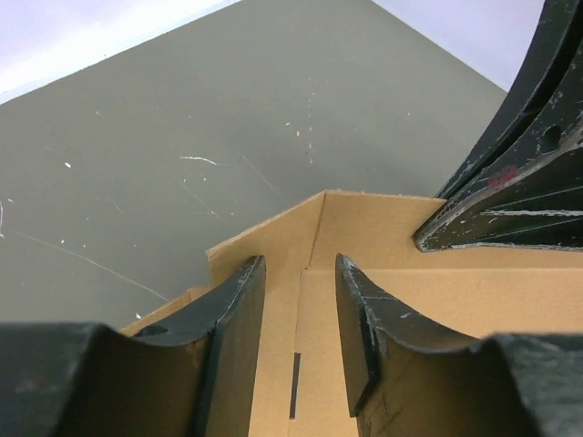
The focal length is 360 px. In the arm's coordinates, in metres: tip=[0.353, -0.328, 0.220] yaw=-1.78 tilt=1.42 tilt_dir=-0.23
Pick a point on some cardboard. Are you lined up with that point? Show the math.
Cardboard: at (382, 236)
Spot straight below the gripper: (284, 305)
Error right in the image ≈ 0.042 m
Error up in the image ≈ 0.022 m
Image right, in the arm's axes = (cos(yaw), sin(yaw)) = (cos(-1.78), sin(-1.78)) = (-0.208, -0.978)
Image up, in the arm's axes = (-sin(yaw), cos(yaw)) = (0.978, -0.208)
Move = error right × image right + error up × image up = 0.042 × (-0.208, -0.978) + 0.022 × (0.978, -0.208) = (0.013, -0.046) m
New position = tip + move = (0.353, -0.328) + (0.013, -0.046) = (0.366, -0.374) m
Length of the move = √(0.013² + (-0.046)²) = 0.048 m
Lined up (within 0.02 m)? 0.048 ≥ 0.02, so no
